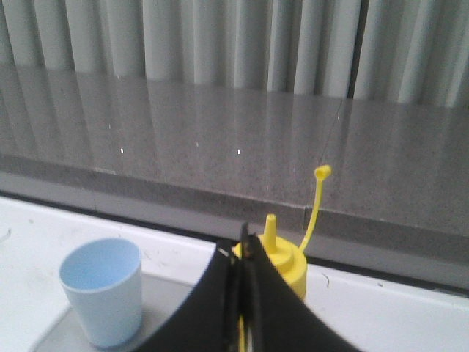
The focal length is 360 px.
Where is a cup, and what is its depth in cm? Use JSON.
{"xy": [103, 290], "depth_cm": 30.9}
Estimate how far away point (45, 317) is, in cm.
44.1
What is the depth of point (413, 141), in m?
0.726
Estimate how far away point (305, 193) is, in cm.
52.6
